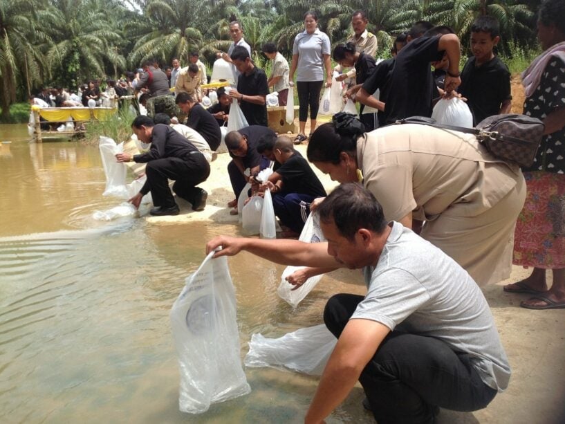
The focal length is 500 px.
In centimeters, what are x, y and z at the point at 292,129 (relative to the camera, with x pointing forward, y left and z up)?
(852, -16, 139)

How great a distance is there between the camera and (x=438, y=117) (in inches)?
139

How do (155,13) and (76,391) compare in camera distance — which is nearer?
(76,391)

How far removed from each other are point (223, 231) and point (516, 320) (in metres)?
3.01

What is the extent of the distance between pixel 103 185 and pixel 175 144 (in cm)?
236

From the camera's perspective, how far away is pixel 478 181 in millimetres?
2245

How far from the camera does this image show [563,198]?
2802 millimetres

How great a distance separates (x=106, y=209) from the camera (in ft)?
19.4

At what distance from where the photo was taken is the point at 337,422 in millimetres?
2023

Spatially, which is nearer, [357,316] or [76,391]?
[357,316]

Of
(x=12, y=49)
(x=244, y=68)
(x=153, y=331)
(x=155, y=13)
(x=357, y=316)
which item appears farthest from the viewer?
(x=155, y=13)

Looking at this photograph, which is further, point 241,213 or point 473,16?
point 473,16

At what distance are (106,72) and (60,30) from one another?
4.26 m

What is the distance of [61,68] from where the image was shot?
3181cm

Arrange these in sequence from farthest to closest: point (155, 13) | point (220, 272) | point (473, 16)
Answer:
point (155, 13), point (473, 16), point (220, 272)

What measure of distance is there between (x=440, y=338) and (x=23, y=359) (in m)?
2.09

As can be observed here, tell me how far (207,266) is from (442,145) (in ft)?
3.76

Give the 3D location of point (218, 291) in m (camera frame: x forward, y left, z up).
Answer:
(2.12, 0.27, -0.33)

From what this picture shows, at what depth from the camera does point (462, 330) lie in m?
1.70

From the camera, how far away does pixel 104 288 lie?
3515mm

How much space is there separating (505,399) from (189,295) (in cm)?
135

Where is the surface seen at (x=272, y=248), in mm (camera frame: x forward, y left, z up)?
(2154, 44, -156)

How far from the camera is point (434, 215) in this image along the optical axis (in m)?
2.39
